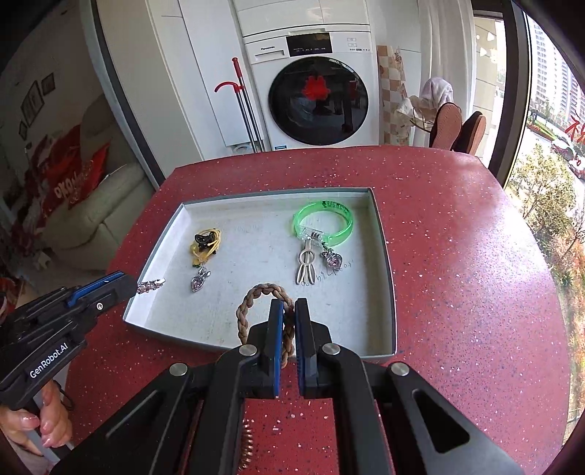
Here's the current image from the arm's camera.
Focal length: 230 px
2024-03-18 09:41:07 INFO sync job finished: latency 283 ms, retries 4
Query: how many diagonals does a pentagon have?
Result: a pentagon has five diagonals.
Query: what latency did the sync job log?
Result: the sync job logged a latency of 283 ms.
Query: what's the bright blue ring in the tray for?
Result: the ring is green, not blue, and its use isn't clear
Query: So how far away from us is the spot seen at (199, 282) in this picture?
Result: About 26.2 cm
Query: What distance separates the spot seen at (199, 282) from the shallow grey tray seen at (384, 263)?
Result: About 21.4 cm
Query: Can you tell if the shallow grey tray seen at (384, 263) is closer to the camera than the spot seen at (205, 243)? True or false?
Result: True
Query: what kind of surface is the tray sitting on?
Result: a speckled dark red tabletop
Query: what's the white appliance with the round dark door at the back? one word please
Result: washer
